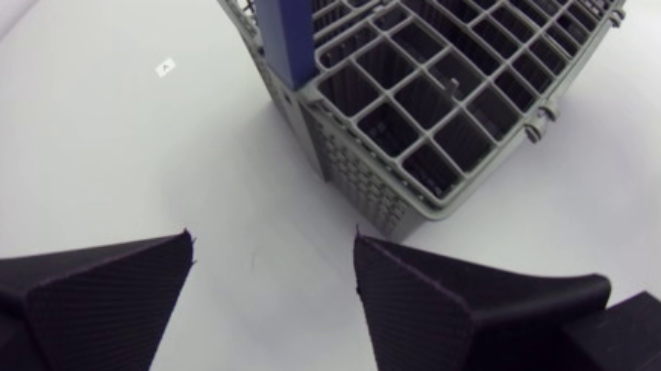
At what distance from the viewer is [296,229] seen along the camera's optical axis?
224 millimetres

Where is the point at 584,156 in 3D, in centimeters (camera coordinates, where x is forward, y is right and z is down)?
(22.0, 20.5, -1.7)

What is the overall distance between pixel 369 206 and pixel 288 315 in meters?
0.089

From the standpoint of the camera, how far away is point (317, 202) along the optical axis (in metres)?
0.228

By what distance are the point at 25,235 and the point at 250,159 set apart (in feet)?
0.820

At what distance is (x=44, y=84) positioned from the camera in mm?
288

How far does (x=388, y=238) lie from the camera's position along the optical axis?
0.705 ft

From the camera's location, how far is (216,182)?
23.7 centimetres

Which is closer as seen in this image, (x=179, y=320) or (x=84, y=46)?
(x=179, y=320)

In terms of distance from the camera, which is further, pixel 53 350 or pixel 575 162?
pixel 575 162

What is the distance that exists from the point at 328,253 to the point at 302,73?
0.441ft

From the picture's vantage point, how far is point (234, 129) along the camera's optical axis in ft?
0.813

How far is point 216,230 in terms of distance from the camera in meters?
0.227

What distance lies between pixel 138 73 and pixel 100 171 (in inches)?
3.95

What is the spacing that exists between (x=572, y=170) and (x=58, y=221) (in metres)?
0.432

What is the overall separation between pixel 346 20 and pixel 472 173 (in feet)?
0.252

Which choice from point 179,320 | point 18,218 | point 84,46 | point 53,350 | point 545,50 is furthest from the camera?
point 84,46

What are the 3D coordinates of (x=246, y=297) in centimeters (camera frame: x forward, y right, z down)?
(21.3, -5.4, 7.5)

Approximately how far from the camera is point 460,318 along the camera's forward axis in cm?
4.5

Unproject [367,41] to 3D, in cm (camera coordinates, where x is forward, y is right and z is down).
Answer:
(12.6, 1.6, -5.6)

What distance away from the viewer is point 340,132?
11.5 cm

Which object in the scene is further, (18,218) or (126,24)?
(126,24)

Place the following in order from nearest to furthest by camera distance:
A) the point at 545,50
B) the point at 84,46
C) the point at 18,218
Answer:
the point at 545,50 < the point at 18,218 < the point at 84,46
